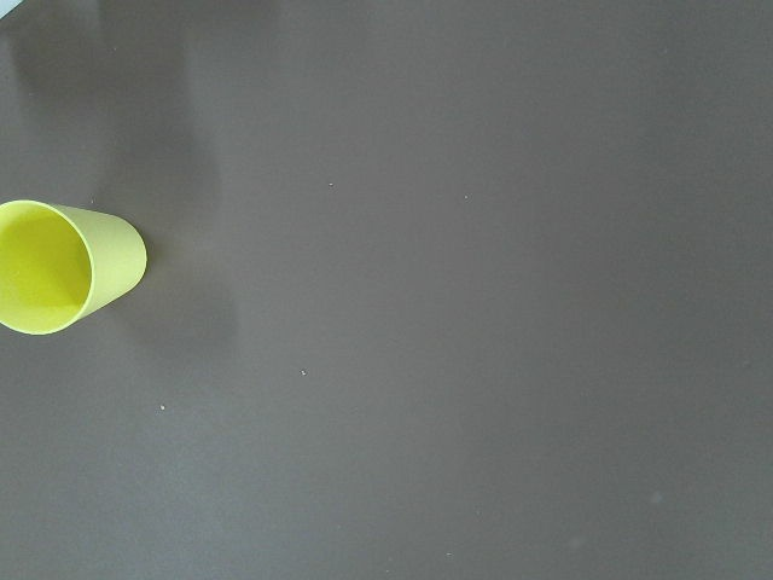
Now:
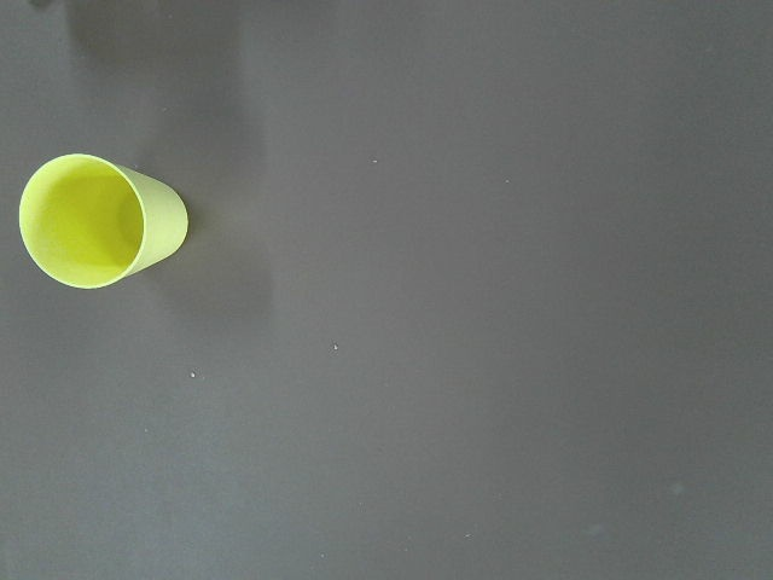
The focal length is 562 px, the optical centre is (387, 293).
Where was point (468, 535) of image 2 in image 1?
[448, 554]
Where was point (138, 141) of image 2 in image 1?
[91, 177]
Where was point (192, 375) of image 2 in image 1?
[161, 408]
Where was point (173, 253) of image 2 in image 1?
[134, 286]
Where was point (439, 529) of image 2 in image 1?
[418, 550]
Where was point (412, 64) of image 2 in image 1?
[362, 84]
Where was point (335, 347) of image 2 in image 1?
[303, 373]
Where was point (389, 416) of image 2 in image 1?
[361, 439]
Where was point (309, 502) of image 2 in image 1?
[287, 528]
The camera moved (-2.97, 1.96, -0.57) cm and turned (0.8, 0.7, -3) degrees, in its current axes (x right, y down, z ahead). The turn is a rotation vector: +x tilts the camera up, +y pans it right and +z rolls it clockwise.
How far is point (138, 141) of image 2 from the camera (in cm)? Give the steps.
In image 1: (91, 177)
Lens distortion: small
With the camera's turn undone = (91, 177) rotated by (-0.8, -0.7, 3) degrees = (89, 169)
Parallax in x = 89 - 138 = -49 px
Pixels from centre = 89 - 387 = -298 px
Depth = (focal length × move right - pixels from centre × move ahead) / parallax = (562 × (-2.97) - (-298) × (-0.57)) / (-49) = (-1669.14 - 169.86) / (-49) = -1839 / (-49) = 37.5 cm
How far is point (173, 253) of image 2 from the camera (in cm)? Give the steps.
In image 1: (134, 286)
Lens distortion: small
With the camera's turn undone = (134, 286) rotated by (-0.8, -0.7, 3) degrees = (126, 280)
Parallax in x = 126 - 173 = -47 px
Pixels from centre = 126 - 387 = -261 px
Depth = (focal length × move right - pixels from centre × move ahead) / parallax = (562 × (-2.97) - (-261) × (-0.57)) / (-47) = (-1669.14 - 148.77) / (-47) = -1817.91 / (-47) = 38.7 cm
